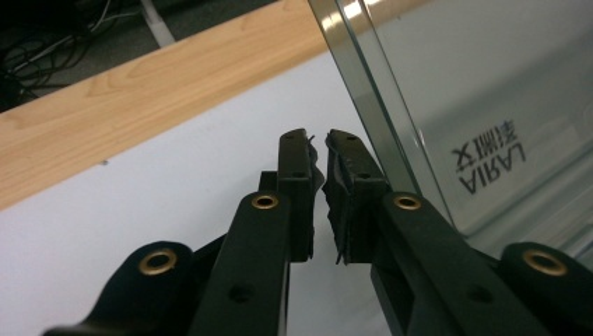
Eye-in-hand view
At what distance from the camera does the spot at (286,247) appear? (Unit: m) 0.062 m
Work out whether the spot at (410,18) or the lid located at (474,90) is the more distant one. The spot at (410,18)
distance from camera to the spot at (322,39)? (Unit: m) 0.231 m
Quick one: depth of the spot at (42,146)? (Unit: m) 0.185 m
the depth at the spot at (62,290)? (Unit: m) 0.120 m
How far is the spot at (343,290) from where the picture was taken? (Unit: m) 0.116 m
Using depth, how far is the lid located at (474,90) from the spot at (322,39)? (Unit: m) 0.117 m
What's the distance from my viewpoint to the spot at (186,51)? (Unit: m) 0.229 m
